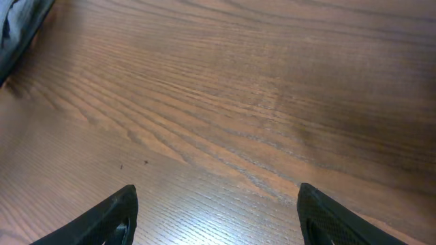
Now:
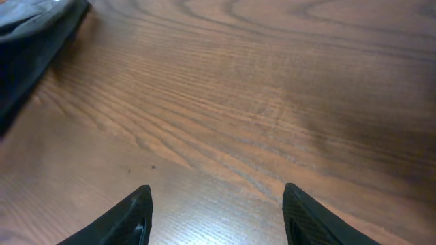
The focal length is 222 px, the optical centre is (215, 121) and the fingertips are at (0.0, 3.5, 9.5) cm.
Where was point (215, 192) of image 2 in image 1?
[210, 188]
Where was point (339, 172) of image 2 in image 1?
[340, 165]
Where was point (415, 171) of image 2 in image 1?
[418, 164]
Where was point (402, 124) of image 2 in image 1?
[406, 114]
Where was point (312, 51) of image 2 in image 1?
[311, 38]
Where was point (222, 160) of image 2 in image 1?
[218, 154]
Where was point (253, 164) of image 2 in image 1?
[249, 158]
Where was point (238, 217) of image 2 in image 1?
[234, 213]
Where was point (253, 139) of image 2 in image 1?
[250, 131]
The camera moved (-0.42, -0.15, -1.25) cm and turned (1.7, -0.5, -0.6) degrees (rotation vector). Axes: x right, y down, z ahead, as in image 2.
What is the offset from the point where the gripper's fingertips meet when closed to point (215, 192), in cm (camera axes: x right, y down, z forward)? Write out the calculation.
Match in image 1: (210, 188)
Lens distortion: small
Corrected for the turn = (210, 188) rotated by (-1.7, 0.5, 0.6) degrees = (211, 195)
Parallax in x = 211 - 215 = -4 px, too small to triangulate
Depth by eye ≈ 25.7 cm
Right of the camera = (x - centre x) * depth / focal length = (215 - 215) * 25.7 / 222 = 0.0 cm
Down from the camera = (y - centre y) * depth / focal length = (192 - 121) * 25.7 / 222 = 8.2 cm
From the fingertips = (right, down, depth) - fingertips = (0.0, 8.2, 25.7) - (0.0, 3.5, 9.5) = (0.0, 4.7, 16.2) cm
Would closing now pinch that exact spot? no
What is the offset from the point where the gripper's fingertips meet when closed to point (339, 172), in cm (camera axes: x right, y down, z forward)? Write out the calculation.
Match in image 1: (340, 165)
Lens distortion: small
Corrected for the turn = (340, 165) rotated by (-1.7, 0.5, 0.6) degrees = (343, 173)
Parallax in x = 343 - 339 = 4 px, too small to triangulate
Depth by eye ≈ 22.3 cm
Right of the camera ≈ 12.6 cm
Down from the camera ≈ 5.2 cm
From the fingertips = (right, down, depth) - fingertips = (12.6, 5.2, 22.3) - (0.0, 3.5, 9.5) = (12.6, 1.7, 12.8) cm
Would closing now pinch that exact spot? no
